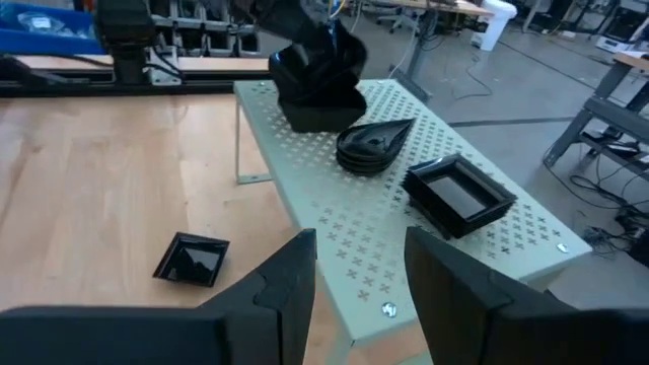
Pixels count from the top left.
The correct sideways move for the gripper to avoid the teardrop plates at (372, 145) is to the left.
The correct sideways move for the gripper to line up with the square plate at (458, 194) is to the right.
